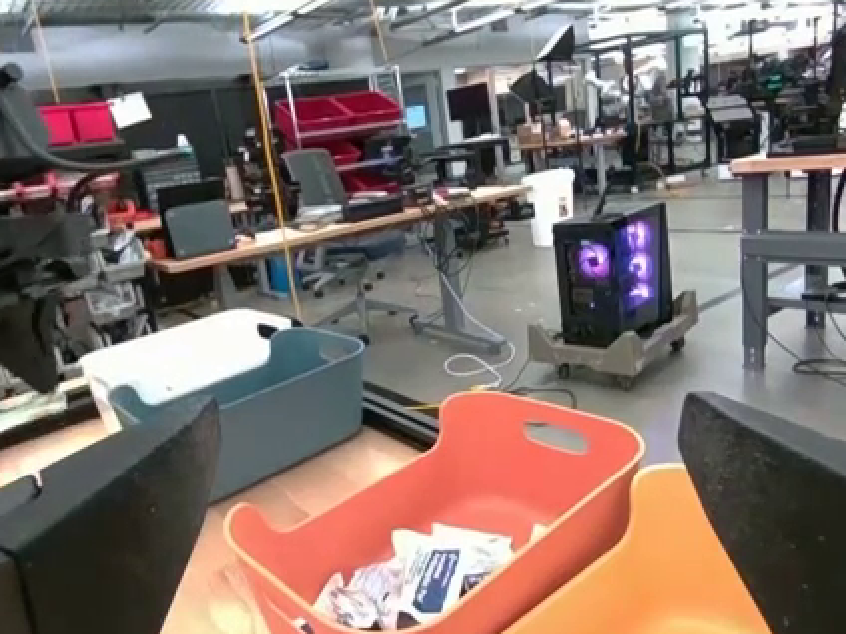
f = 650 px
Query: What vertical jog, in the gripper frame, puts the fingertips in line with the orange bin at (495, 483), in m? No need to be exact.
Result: Go 0.21 m down.
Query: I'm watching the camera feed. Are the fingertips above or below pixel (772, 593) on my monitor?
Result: The fingertips appear above pixel (772, 593) in the photo.
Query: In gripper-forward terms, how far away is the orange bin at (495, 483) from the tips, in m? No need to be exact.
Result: 0.27 m in the pointing direction.
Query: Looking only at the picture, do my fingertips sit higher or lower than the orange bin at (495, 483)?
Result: In the picture, the fingertips appear higher than the orange bin at (495, 483).
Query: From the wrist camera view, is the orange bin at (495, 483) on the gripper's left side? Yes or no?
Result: No.
